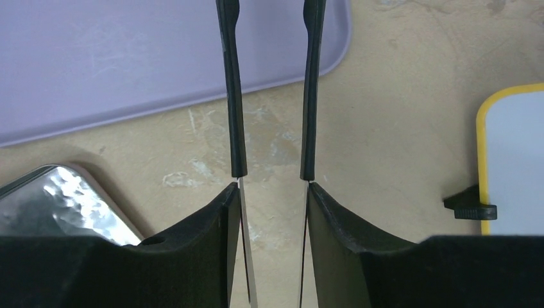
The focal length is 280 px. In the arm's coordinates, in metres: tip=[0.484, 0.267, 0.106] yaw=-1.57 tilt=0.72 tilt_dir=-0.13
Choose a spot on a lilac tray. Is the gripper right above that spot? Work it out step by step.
Lilac tray: at (108, 61)
Where the gripper would land: (264, 157)
Offset right in the picture ≈ -0.114 m
Offset up in the picture ≈ 0.076 m
Picture right, in the arm's axes = (cos(yaw), sin(yaw)) = (cos(-1.57), sin(-1.57)) = (0.001, -1.000)
Picture up, in the arm's axes = (-sin(yaw), cos(yaw)) = (1.000, 0.001)
Move = offset right · picture right + offset up · picture up = -0.114 · (0.001, -1.000) + 0.076 · (1.000, 0.001) = (0.076, 0.114) m
New position = tip + move = (0.484, 0.267) + (0.076, 0.114) = (0.560, 0.381) m
Length of the move = √(0.076² + 0.114²) = 0.137 m
Lined up (within 0.02 m)? 0.137 ≥ 0.02, so no
